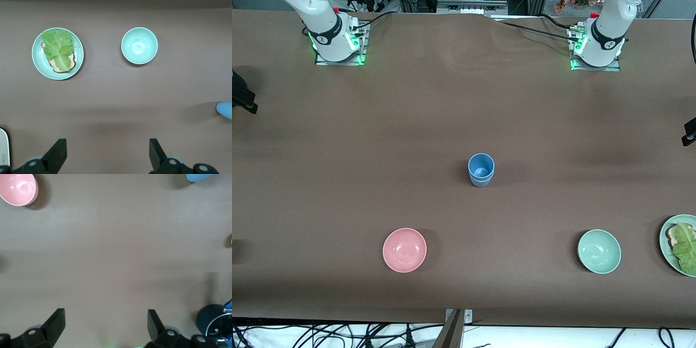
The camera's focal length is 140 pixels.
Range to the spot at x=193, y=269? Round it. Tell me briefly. 59 centimetres from the camera.
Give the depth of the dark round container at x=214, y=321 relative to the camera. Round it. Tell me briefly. Somewhere near 59 centimetres.
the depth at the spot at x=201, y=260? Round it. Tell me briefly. It's 58 centimetres away.
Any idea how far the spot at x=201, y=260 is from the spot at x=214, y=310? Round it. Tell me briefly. About 22 centimetres.
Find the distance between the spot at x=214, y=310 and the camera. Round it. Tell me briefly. Somewhere near 58 centimetres.
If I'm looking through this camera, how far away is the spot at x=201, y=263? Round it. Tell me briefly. The depth is 58 centimetres.
